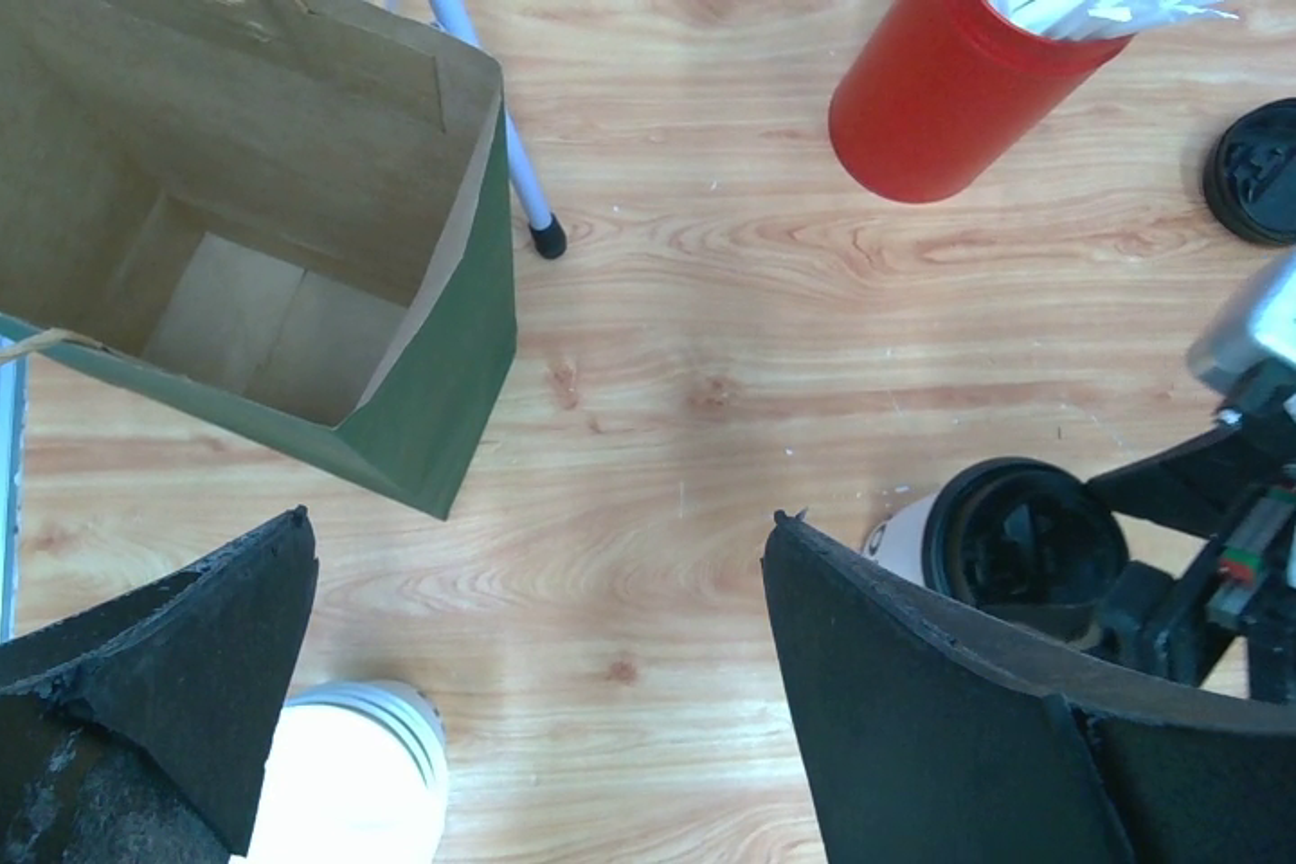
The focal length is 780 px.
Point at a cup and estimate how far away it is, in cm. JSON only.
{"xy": [954, 81], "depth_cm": 38.7}
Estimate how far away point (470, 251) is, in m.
0.219
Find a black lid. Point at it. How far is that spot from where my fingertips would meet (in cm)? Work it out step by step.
Where the fingertips would meet: at (539, 531), depth ≈ 14.9 cm
Black lid: at (1250, 162), depth ≈ 48.6 cm
Forward = object depth − fingertip depth = 48.6 − 14.9 = 33.7 cm
Right of the fingertips ≈ 44.5 cm
Down from the fingertips ≈ -19.2 cm
Total distance = √(forward² + right² + down²) = √(33.7² + 44.5² + (-19.2)²) = 59.0 cm
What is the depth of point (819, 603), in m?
0.120
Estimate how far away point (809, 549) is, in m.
0.126
